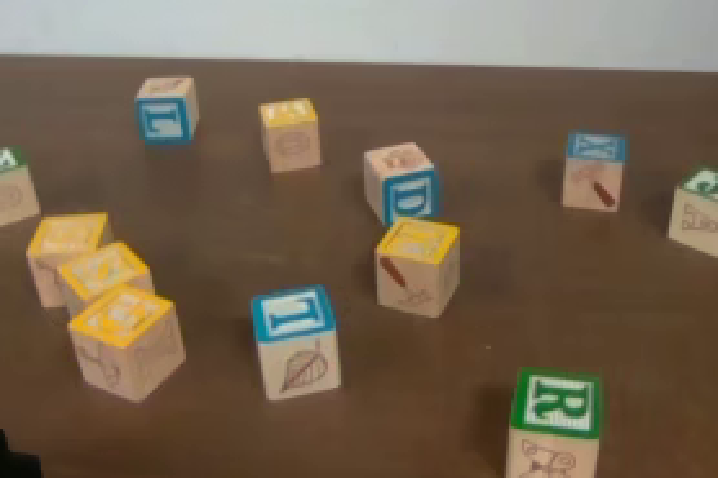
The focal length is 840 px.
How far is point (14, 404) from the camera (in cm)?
33.3
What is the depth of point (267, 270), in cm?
40.8
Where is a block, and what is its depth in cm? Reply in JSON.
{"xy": [556, 417], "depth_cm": 28.4}
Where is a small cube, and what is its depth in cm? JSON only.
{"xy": [711, 210], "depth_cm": 40.6}
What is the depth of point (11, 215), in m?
0.449
